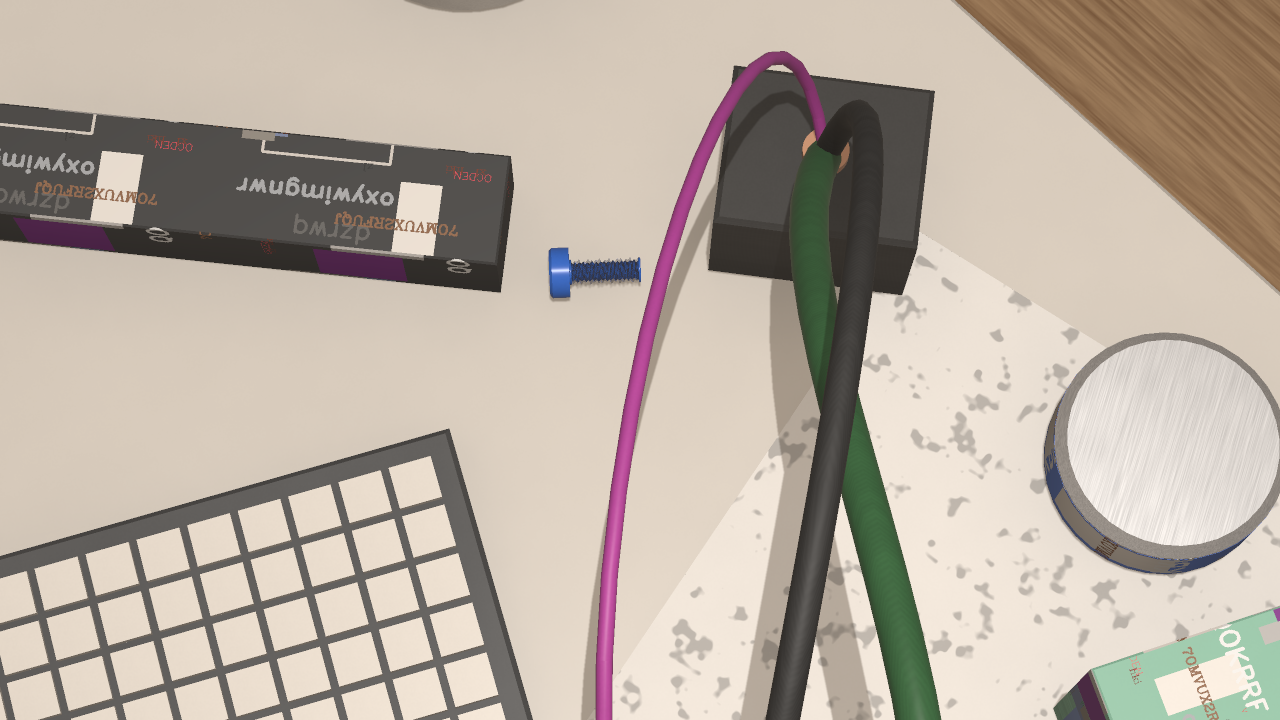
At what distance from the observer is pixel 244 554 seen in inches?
39.99

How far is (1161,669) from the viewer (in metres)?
0.933

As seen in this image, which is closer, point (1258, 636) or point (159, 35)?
point (1258, 636)

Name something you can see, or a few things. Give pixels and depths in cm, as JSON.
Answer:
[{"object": "can", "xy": [1164, 453], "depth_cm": 100.6}]

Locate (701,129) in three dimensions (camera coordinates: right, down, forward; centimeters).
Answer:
(2.4, -8.9, 107.7)

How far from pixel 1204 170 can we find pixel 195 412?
2.818 feet

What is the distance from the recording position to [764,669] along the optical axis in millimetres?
1019

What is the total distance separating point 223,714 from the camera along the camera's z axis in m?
0.997

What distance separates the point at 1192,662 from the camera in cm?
93.4

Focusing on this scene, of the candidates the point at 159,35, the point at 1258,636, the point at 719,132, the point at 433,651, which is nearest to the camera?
the point at 719,132

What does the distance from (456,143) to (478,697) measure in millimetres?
219

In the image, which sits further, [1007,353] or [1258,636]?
[1007,353]

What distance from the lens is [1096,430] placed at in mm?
1009

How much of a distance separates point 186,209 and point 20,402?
0.321 ft

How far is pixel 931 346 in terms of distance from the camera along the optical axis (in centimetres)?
105.3

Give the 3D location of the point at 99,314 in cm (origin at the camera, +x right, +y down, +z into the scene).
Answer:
(-20.5, -1.7, 105.5)

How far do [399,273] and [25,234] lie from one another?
5.60 inches

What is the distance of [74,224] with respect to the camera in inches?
40.66
